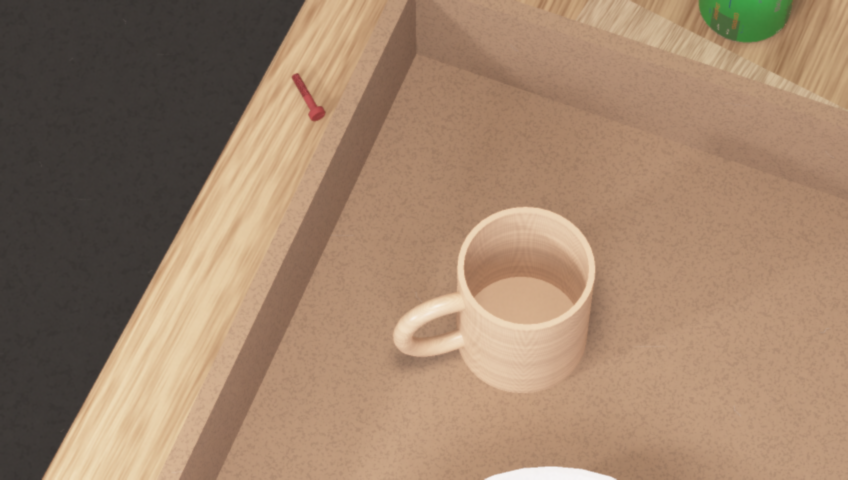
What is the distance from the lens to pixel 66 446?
1295 mm

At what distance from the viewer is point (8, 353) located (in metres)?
2.085

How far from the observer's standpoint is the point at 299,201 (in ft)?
4.185

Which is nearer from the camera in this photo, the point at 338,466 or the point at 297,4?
the point at 338,466

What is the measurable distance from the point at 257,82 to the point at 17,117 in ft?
0.703

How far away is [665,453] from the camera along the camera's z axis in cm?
128.8

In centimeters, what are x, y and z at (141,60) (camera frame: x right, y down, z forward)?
(-25.3, -16.1, 221.7)

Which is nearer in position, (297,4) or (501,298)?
(501,298)

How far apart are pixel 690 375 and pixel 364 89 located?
0.751 feet

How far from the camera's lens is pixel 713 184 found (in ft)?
4.465

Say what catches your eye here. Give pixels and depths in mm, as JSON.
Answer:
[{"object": "mug", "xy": [517, 288], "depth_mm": 1328}]

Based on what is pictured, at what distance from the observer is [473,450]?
128.9 centimetres

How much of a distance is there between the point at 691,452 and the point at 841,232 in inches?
6.14

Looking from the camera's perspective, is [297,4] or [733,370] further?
[297,4]

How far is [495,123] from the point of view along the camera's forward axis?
4.525 ft

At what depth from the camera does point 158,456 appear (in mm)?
1292

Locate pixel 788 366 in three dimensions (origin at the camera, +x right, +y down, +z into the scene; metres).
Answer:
(0.193, 0.067, 1.310)

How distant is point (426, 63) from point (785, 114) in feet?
0.699
